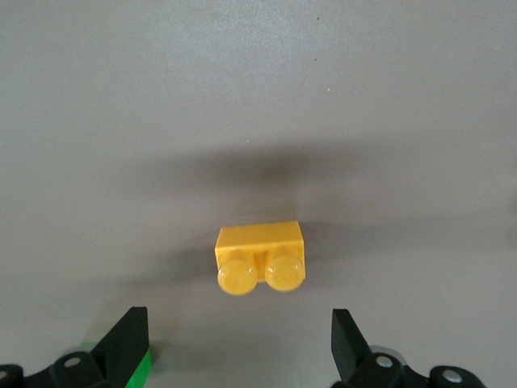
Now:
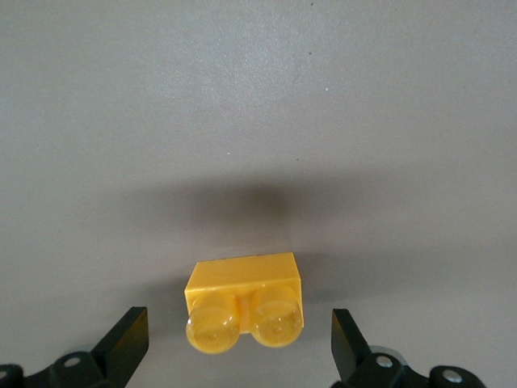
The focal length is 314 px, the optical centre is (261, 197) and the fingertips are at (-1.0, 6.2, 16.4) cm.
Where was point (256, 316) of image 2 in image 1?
[269, 268]
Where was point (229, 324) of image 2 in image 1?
[249, 274]
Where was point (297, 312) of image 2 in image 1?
[301, 266]
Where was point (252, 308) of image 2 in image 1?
[266, 262]
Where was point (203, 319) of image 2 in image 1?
[229, 270]
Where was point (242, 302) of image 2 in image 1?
[259, 258]
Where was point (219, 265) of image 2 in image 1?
[239, 230]
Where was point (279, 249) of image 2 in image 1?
[287, 218]
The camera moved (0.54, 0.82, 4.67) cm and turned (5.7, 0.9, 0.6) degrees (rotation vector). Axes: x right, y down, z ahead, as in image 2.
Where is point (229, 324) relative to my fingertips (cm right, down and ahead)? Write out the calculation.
Same point in image 1: (249, 274)
Lens distortion: small
Without the rotation = (249, 274) rotated by (-5.7, -0.9, -0.6) degrees = (245, 308)
Disparity in x = 245 − 229 = 16 px
Pixels from centre = 245 − 261 = -16 px
Depth = (focal length × move right − pixels from centre × move ahead) / disparity = (314 × 0.54 − (-16) × 4.67) / 16 = (169.56 − (-74.72)) / 16 = 244.28 / 16 = 15.3 cm
Right of the camera = (x − centre x) × depth / focal length = (229 − 261) × 15.3 / 314 = -1.6 cm
Down from the camera = (y − centre y) × depth / focal length = (324 − 197) × 15.3 / 314 = 6.2 cm
Offset = (right, down, depth) − fingertips = (-1.6, 6.2, 15.3) − (-1.0, 6.2, 16.4) = (-0.6, 0.0, -1.1) cm
Between the fingers? yes
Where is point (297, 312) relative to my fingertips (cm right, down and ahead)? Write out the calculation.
Same point in image 1: (301, 266)
Lens distortion: small
Without the rotation = (301, 266) rotated by (-5.7, -0.9, -0.6) degrees = (298, 299)
Disparity in y = 299 − 312 = -13 px
Pixels from centre = 299 − 197 = 102 px
Depth = (focal length × move down − pixels from centre × move ahead) / disparity = (314 × 0.82 − 102 × 4.67) / (-13) = (257.48 − 476.34) / (-13) = -218.86 / (-13) = 16.8 cm
Right of the camera = (x − centre x) × depth / focal length = (297 − 261) × 16.8 / 314 = 1.9 cm
Down from the camera = (y − centre y) × depth / focal length = (312 − 197) × 16.8 / 314 = 6.2 cm
Offset = (right, down, depth) − fingertips = (1.9, 6.2, 16.8) − (-1.0, 6.2, 16.4) = (2.9, 0.0, 0.4) cm
Between the fingers? maybe
